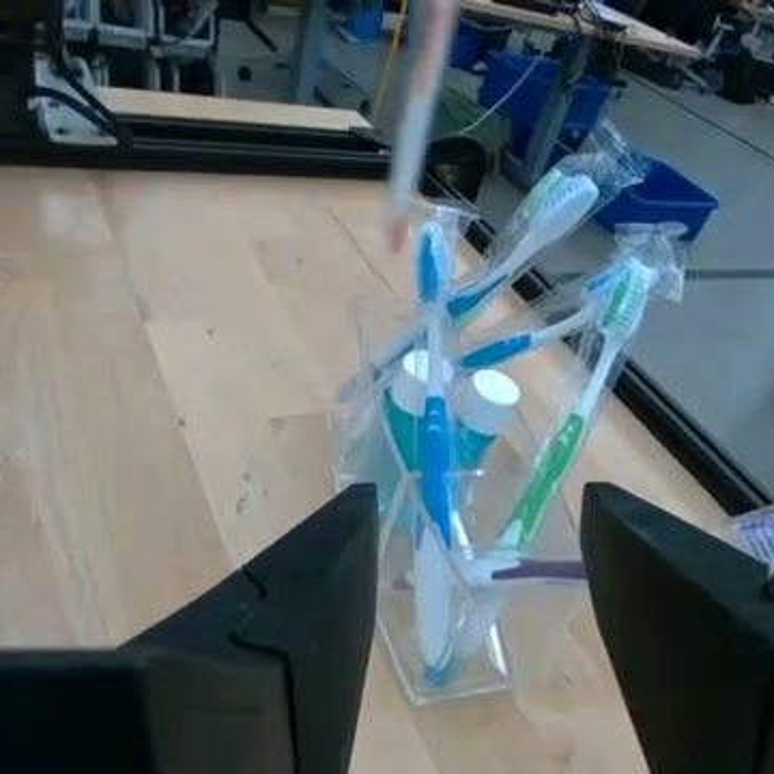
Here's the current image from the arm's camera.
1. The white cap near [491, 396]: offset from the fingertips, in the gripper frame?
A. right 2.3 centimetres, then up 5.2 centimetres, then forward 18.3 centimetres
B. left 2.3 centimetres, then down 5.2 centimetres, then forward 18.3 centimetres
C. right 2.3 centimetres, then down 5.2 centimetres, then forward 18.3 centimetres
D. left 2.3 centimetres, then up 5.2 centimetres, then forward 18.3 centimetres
C
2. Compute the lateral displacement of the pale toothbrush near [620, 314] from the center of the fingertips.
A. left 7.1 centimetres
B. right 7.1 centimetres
B
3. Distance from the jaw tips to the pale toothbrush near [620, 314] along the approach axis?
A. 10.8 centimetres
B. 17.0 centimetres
B
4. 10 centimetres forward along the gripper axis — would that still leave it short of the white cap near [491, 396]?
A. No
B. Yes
B
